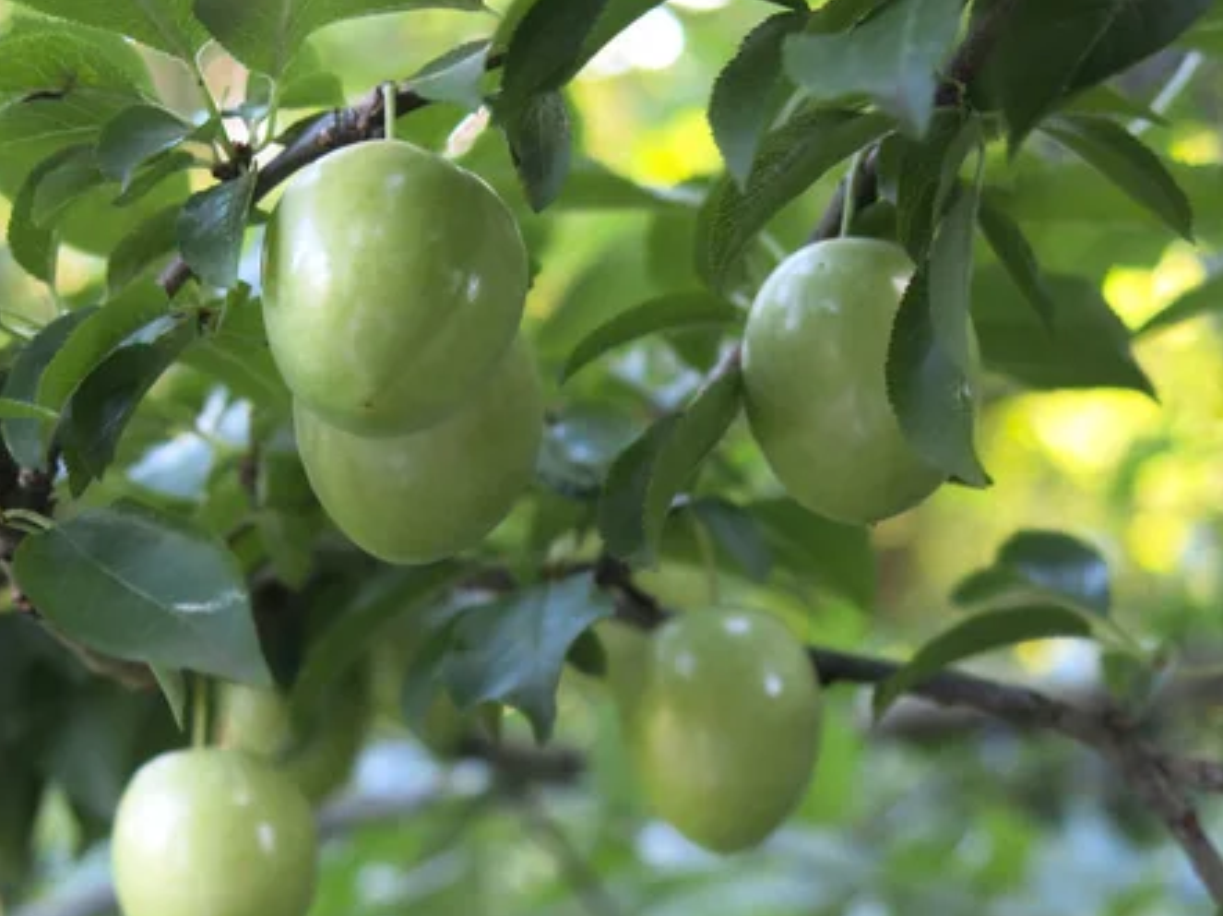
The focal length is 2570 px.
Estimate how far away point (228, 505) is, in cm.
47.0
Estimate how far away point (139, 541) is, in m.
0.358
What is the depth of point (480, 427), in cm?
39.0
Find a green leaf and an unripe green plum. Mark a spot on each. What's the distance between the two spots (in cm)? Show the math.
Green leaf: at (142, 593), depth ≈ 35.1 cm
Unripe green plum: at (391, 286), depth ≈ 35.2 cm
Difference across the image ≈ 5.4 cm
Depth difference = 35.2 - 35.1 = 0.1 cm
Distance = √(difference across the image² + depth difference²) = √(5.4² + 0.1²) = 5.4 cm
